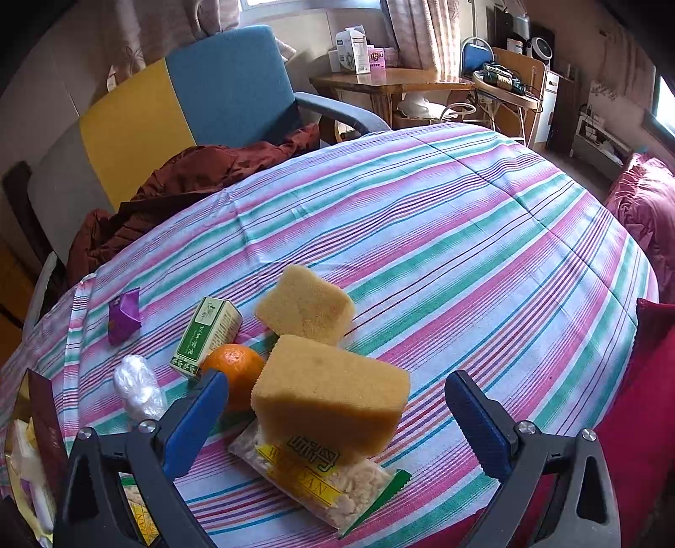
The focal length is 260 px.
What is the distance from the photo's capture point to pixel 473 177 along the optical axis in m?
0.309

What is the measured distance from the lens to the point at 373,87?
0.618m

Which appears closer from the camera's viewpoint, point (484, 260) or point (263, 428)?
point (263, 428)

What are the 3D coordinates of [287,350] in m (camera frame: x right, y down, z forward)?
(-0.027, 0.030, 0.140)

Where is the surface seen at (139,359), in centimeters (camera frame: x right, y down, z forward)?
(-17.6, 5.7, 17.8)

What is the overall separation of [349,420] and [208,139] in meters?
0.913

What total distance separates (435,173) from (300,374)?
327mm

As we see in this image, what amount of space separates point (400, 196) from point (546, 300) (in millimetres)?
206

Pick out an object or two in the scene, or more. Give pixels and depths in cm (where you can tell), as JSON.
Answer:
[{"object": "crumpled clear plastic wad", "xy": [137, 387]}, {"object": "small green box", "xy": [207, 334], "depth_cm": 18.7}, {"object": "orange", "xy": [236, 371], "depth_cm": 15.3}, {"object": "yellow sponge", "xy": [333, 396], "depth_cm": 11.4}, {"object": "purple sachet", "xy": [123, 316], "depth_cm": 21.5}]

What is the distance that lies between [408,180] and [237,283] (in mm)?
249

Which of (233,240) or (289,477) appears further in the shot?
(233,240)

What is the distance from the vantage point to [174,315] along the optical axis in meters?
0.239

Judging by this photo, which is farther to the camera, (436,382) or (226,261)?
(226,261)

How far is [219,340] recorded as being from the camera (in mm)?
195

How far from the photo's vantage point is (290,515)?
128 mm

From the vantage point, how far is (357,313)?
214 mm

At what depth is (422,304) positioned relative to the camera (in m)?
0.210

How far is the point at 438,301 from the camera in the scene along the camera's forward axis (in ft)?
0.686
